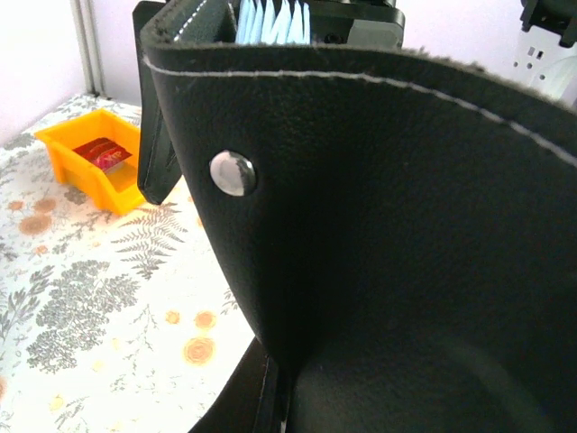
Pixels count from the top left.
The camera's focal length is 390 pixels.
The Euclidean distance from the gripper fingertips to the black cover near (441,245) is 2 in.
